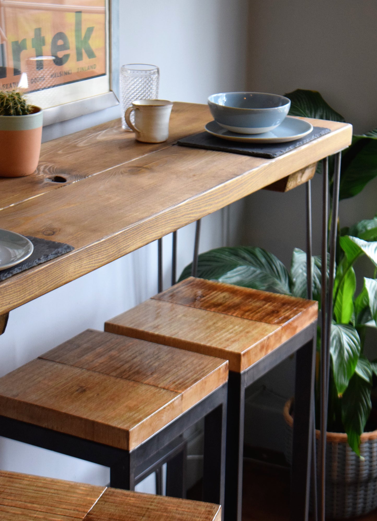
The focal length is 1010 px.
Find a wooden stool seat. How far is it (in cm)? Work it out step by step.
Pixel: (217, 321)
Edge pixels: (108, 321), (316, 319)
Size in pixels = sqrt((316 - 108)**2 + (321 - 319)**2) = 208 px
Actual size ~ 43.2 cm
Distance from the camera = focal length * actual size / size in pixels = 1010 * 43.2 / 208 = 209.8 cm
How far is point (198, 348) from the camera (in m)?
1.995
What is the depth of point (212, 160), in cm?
192.9
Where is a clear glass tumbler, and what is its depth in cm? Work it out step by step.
Pixel: (137, 85)
Edge pixels: (121, 125), (147, 64)
Size in pixels = sqrt((147 - 121)**2 + (125 - 64)**2) = 66 px
Actual size ~ 14.0 cm
Distance from the camera = focal length * actual size / size in pixels = 1010 * 14.0 / 66 = 214.2 cm
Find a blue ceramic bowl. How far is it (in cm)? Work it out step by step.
Pixel: (249, 111)
Edge pixels: (210, 110), (287, 112)
Size in pixels = sqrt((287 - 210)**2 + (112 - 110)**2) = 77 px
Actual size ~ 15.4 cm
Distance from the camera = focal length * actual size / size in pixels = 1010 * 15.4 / 77 = 202.0 cm
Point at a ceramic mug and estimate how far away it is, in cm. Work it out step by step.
Pixel: (150, 120)
Edge pixels: (143, 99), (157, 142)
Size in pixels = sqrt((157 - 143)**2 + (142 - 99)**2) = 45 px
Actual size ~ 9.0 cm
Distance from the camera = focal length * actual size / size in pixels = 1010 * 9.0 / 45 = 202.0 cm
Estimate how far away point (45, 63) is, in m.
2.064
